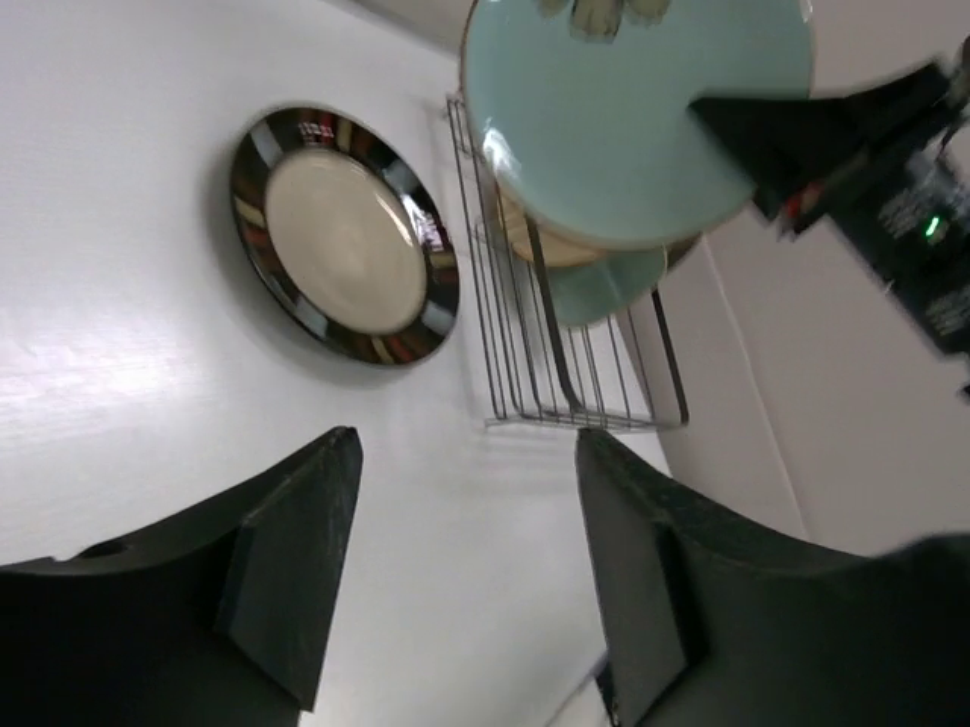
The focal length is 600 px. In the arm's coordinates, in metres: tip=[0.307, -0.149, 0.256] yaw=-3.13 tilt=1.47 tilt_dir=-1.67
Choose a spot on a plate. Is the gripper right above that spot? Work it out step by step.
Plate: pixel (338, 223)
Spot straight below the gripper: (114, 573)
Gap right in the picture: about 0.079 m
Gap up in the picture: about 0.280 m
Picture right, in the arm's axes = (cos(yaw), sin(yaw)) = (cos(-3.13), sin(-3.13)) = (-1.000, -0.012)
Picture up, in the arm's axes = (-sin(yaw), cos(yaw)) = (0.012, -1.000)
Move = gap right * picture right + gap up * picture up = 0.079 * (-1.000, -0.012) + 0.280 * (0.012, -1.000) = (-0.076, -0.281) m
New position = tip + move = (0.307, -0.149) + (-0.076, -0.281) = (0.231, -0.430) m
Distance to move = sqrt((-0.076)^2 + (-0.281)^2) = 0.291 m
Lined up (within 0.02 m)? 0.291 >= 0.02, so no
